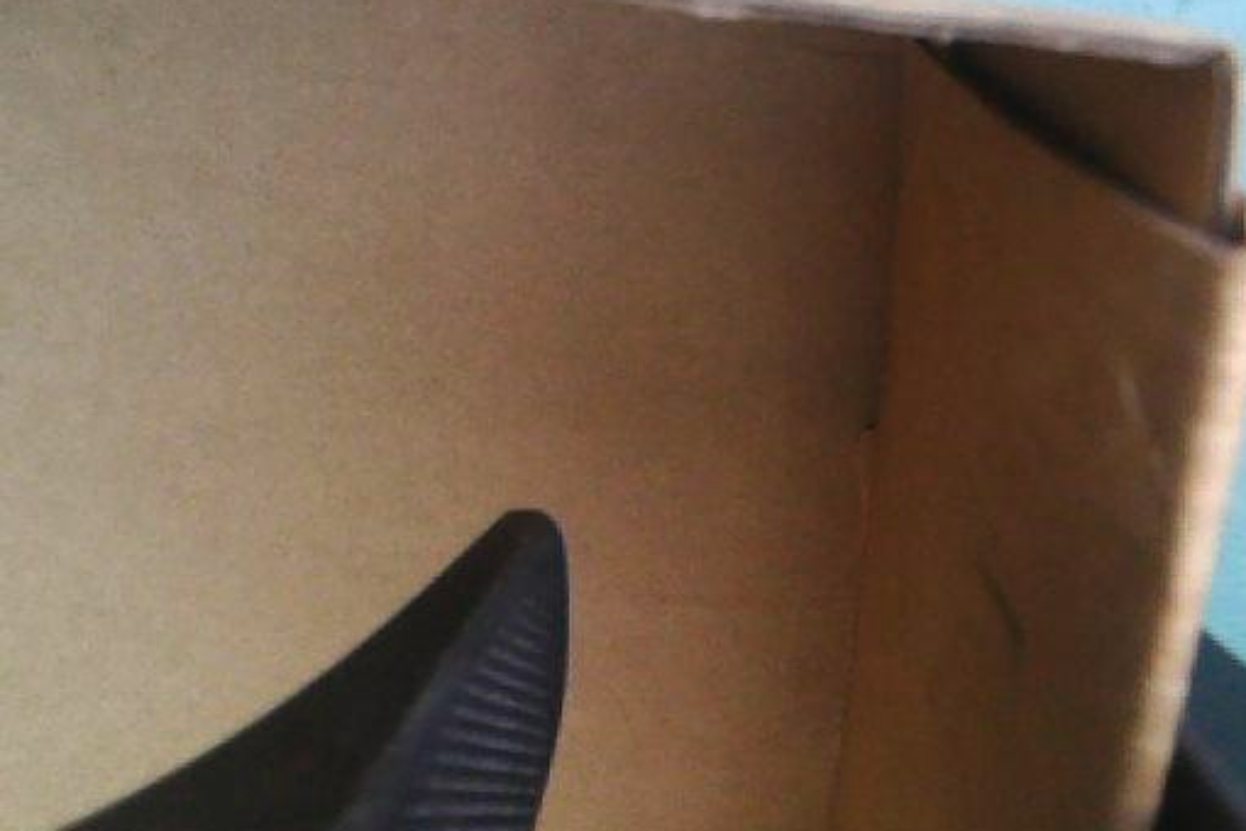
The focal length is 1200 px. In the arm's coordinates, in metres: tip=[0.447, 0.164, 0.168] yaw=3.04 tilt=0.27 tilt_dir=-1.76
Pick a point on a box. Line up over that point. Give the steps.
Box: pixel (848, 301)
Spot straight below the gripper: (774, 440)
Error right in the picture ≈ 0.011 m
Error up in the picture ≈ 0.023 m
Picture right, in the arm's axes = (cos(yaw), sin(yaw)) = (cos(3.04), sin(3.04)) = (-0.995, 0.101)
Picture up, in the arm's axes = (-sin(yaw), cos(yaw)) = (-0.101, -0.995)
Move = error right * picture right + error up * picture up = 0.011 * (-0.995, 0.101) + 0.023 * (-0.101, -0.995) = (-0.013, -0.022) m
New position = tip + move = (0.447, 0.164) + (-0.013, -0.022) = (0.434, 0.142) m
Length of the move = sqrt((-0.013)^2 + (-0.022)^2) = 0.026 m
Lined up already (within 0.02 m)? 0.026 >= 0.02, so no
